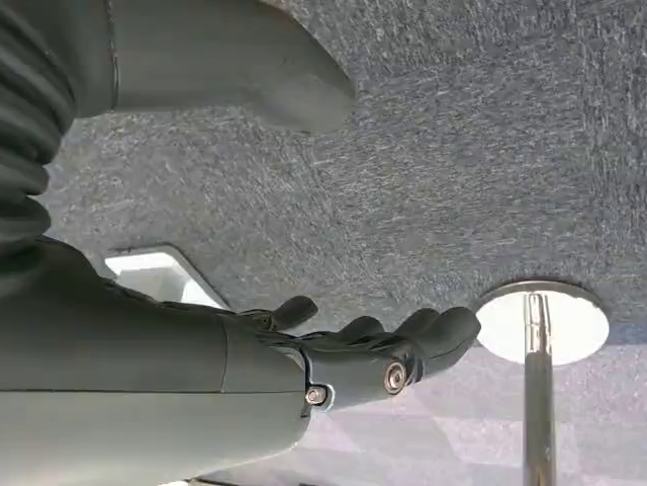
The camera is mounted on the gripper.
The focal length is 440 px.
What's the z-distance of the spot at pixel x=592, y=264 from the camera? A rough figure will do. 32 in
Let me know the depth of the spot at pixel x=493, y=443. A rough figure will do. 55 in
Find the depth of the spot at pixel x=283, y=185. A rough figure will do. 37 in
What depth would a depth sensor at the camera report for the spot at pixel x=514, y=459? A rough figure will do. 57 in
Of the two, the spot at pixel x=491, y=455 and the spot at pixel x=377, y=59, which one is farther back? the spot at pixel x=491, y=455
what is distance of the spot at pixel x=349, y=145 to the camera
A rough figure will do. 32 in
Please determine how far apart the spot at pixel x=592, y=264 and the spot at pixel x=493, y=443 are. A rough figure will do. 34 in
